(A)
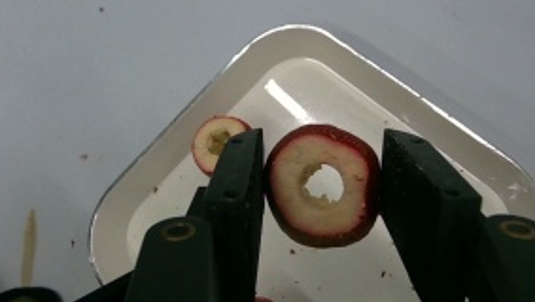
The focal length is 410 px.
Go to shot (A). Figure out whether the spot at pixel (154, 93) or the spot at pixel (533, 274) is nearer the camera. spot at pixel (533, 274)
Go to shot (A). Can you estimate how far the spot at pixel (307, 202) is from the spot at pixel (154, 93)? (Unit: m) 0.170
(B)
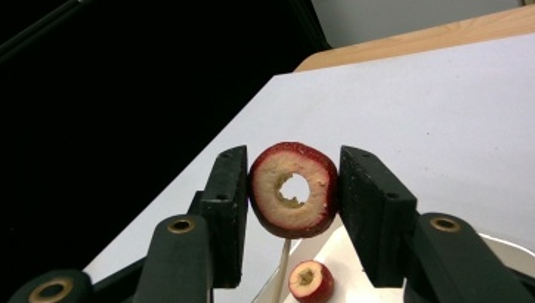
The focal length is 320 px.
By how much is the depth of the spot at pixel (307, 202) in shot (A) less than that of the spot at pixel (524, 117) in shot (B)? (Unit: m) 0.148
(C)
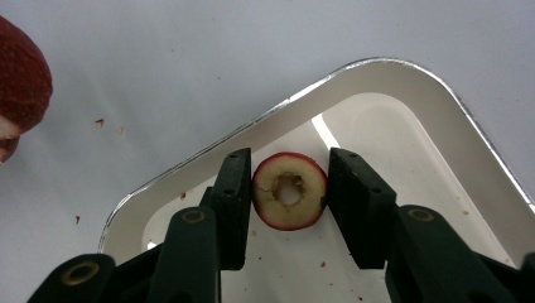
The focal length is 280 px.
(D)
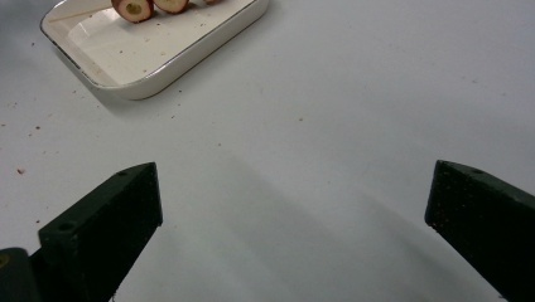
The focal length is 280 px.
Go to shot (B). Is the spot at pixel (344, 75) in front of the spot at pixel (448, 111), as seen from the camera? No
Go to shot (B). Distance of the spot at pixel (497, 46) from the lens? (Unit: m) 0.305
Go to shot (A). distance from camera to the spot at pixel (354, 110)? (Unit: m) 0.185
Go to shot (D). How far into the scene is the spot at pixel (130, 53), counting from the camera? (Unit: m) 0.204
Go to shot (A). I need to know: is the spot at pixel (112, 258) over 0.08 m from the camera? Yes
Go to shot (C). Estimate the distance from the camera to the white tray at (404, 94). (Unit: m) 0.110
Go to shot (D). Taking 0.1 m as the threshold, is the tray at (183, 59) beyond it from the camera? Yes
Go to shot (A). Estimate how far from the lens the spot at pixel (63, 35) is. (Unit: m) 0.272
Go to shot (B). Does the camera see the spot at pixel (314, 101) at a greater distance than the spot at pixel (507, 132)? Yes
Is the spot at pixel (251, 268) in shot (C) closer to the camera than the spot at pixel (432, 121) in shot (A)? Yes
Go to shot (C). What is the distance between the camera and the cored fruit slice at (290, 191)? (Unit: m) 0.093
